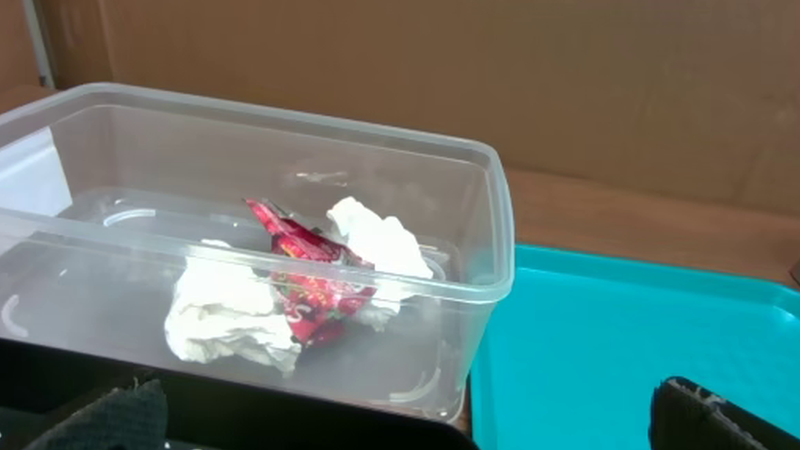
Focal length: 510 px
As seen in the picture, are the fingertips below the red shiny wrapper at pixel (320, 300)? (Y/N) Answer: Y.
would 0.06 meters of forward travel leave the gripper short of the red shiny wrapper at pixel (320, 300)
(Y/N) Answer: Y.
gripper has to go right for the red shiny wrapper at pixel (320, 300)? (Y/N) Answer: N.
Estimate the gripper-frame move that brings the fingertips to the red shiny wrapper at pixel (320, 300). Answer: Left 0.042 meters; down 0.068 meters; forward 0.128 meters.
